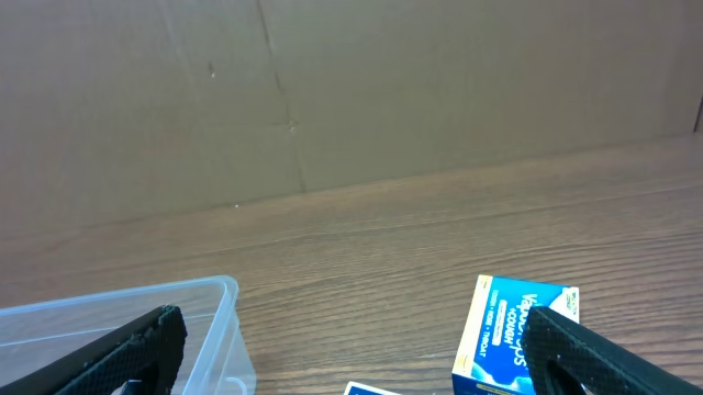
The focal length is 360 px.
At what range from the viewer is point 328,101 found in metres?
0.59

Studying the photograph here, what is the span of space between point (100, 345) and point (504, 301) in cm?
30.0

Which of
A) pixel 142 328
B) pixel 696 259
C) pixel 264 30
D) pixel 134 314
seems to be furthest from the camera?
pixel 264 30

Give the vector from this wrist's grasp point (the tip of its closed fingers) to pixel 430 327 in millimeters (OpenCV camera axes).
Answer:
(75, 85, 230)

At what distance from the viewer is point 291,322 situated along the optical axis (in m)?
0.36

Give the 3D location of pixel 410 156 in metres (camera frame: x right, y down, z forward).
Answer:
(0.110, -0.071, 0.634)

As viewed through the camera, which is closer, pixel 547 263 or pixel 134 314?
pixel 134 314

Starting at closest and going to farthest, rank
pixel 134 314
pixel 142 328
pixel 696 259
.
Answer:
pixel 142 328, pixel 134 314, pixel 696 259

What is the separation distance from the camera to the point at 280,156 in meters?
0.63

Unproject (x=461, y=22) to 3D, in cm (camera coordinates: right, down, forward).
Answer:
(17.4, -26.6, 54.3)

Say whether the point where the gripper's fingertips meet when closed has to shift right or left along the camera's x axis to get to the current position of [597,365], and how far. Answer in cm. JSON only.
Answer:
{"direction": "right", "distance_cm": 4.8}

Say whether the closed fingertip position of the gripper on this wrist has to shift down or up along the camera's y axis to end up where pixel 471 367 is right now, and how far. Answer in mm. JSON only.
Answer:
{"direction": "down", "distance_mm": 87}

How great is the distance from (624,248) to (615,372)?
0.40m

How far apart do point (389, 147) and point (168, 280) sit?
15.74 inches

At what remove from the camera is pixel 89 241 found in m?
0.62

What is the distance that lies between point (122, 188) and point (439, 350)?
62.8 cm

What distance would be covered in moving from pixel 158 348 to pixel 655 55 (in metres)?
0.76

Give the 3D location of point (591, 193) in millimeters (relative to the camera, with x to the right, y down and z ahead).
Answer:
(331, -3, 481)

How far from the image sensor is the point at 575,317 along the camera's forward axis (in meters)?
0.27

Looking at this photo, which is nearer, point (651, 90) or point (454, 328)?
point (454, 328)

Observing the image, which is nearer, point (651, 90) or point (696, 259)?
point (696, 259)

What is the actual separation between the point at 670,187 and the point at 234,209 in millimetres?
655

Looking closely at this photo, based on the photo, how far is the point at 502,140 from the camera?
0.62 metres

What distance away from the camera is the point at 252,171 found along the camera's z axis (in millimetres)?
645

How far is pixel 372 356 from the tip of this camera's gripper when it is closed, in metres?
0.24

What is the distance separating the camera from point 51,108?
1.948 ft

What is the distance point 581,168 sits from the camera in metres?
0.55
